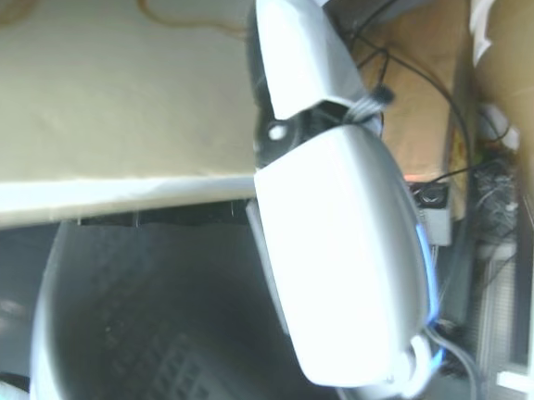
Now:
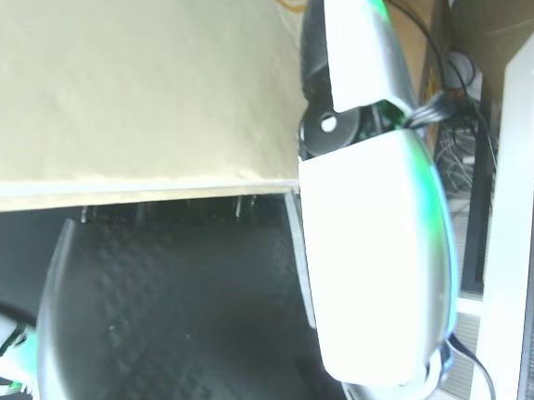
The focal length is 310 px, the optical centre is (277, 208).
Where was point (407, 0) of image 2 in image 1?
[428, 65]
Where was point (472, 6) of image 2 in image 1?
[497, 67]
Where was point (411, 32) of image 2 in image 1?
[433, 97]
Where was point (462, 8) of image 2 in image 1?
[487, 69]
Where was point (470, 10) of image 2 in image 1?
[496, 70]
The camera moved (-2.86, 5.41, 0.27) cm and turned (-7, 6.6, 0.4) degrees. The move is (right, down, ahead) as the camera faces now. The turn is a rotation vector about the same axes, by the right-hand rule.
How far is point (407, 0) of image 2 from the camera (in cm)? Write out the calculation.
In image 1: (428, 65)
Lens distortion: too large to triangulate
Depth by eye: about 64.1 cm
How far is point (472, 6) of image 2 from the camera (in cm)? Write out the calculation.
In image 1: (497, 67)
Lens distortion: too large to triangulate
Depth by eye: about 65.3 cm
